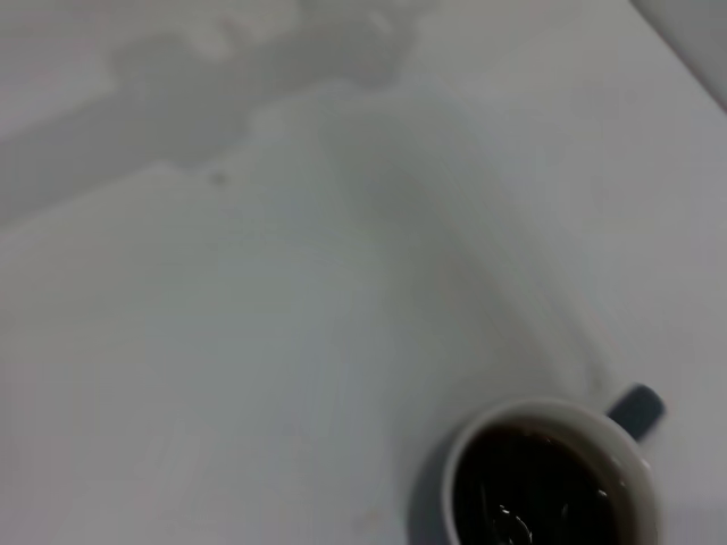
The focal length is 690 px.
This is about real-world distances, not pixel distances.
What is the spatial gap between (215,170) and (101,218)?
2.68 inches

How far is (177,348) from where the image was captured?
35.3 cm

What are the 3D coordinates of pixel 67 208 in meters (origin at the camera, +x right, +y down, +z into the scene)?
(-0.169, -0.037, 0.386)

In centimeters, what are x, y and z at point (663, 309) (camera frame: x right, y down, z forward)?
(16.1, 1.9, 38.2)

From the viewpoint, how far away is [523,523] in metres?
0.310

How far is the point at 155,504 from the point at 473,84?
0.310 metres

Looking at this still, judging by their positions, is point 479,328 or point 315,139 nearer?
point 479,328

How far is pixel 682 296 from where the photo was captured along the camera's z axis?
1.265ft

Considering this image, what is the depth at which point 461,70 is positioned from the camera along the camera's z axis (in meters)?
0.452

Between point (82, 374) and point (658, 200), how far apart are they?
33.6 cm

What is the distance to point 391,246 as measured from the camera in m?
0.389

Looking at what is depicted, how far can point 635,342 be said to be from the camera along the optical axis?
37.1 cm

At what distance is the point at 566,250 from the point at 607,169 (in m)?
0.066

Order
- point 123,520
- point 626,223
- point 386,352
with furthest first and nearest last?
point 626,223 → point 386,352 → point 123,520

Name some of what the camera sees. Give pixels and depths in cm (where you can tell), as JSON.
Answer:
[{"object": "glint", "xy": [511, 526], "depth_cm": 30.9}, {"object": "cup", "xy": [636, 483]}]

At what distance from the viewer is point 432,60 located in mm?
454

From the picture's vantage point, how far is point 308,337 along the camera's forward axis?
1.183 feet

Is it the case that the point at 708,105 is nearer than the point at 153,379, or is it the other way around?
the point at 153,379
